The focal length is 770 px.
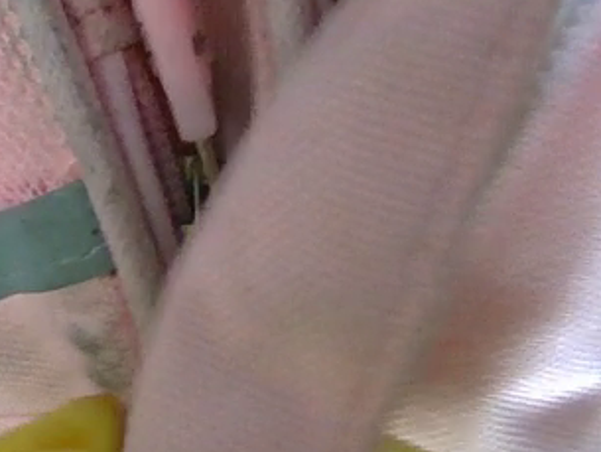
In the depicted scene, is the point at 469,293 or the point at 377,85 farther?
the point at 469,293

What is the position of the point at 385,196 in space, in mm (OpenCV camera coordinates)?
(7, -3, 68)

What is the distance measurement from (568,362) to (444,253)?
3.7 cm

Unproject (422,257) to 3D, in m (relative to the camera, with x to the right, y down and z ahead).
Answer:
(0.010, 0.003, 0.068)

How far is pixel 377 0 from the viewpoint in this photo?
0.069 metres

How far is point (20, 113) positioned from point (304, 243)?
0.122ft

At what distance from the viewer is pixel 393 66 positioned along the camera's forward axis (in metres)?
0.067

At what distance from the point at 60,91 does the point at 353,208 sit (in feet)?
0.109

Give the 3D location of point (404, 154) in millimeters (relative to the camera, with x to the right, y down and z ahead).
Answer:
(9, -6, 67)

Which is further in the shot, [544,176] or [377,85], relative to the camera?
[544,176]

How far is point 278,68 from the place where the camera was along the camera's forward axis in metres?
0.080

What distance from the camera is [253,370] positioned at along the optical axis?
0.230 ft

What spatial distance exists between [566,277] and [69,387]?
0.201ft

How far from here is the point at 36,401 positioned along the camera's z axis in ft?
0.324

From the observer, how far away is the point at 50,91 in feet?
0.256

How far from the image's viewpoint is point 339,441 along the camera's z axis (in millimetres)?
68

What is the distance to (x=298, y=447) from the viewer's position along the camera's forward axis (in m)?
0.068

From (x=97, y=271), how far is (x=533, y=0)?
0.055 m

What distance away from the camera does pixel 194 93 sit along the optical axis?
0.080 metres

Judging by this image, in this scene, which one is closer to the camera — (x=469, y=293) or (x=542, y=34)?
(x=542, y=34)

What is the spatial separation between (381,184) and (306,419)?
0.021m
